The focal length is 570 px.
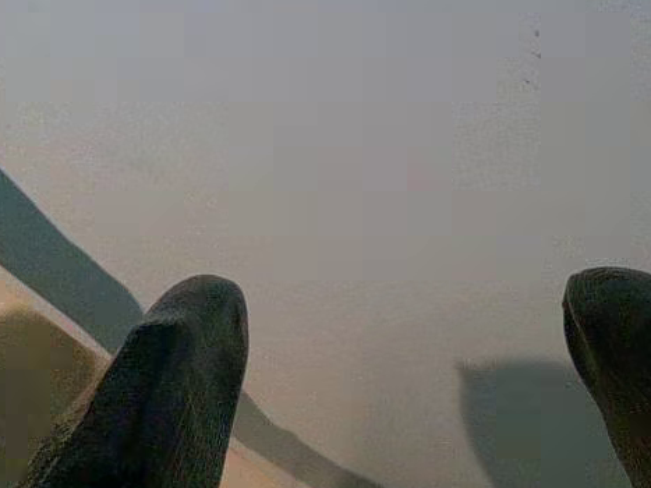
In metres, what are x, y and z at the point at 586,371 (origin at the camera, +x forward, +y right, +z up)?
(0.095, 0.045, -0.022)

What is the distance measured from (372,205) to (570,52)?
92 millimetres

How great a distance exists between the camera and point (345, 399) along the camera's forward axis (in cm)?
38.9

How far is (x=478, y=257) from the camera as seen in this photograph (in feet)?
0.717

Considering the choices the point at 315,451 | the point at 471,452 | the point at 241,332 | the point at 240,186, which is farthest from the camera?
the point at 315,451

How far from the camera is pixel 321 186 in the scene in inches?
8.44

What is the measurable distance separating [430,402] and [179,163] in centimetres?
21.6

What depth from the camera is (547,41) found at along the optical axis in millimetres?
141

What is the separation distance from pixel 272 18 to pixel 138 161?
0.104 metres

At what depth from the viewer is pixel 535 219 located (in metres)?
0.192

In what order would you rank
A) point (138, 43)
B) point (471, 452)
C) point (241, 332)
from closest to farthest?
1. point (241, 332)
2. point (138, 43)
3. point (471, 452)

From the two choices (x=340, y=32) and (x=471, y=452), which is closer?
(x=340, y=32)

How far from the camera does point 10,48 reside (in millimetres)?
206

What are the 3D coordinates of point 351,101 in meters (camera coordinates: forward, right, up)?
(0.177, 0.008, 0.045)

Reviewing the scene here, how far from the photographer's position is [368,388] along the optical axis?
1.179 ft

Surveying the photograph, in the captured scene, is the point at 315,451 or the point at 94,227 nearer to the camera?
the point at 94,227

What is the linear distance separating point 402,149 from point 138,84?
3.75 inches

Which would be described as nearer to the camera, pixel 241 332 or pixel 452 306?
pixel 241 332

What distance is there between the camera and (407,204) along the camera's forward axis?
0.679 ft

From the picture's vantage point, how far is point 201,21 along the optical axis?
0.170 m

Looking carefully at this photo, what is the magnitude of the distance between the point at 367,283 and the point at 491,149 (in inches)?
4.07

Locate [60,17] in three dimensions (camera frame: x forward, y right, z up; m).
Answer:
(0.186, -0.085, 0.073)

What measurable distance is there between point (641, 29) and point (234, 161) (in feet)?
0.469
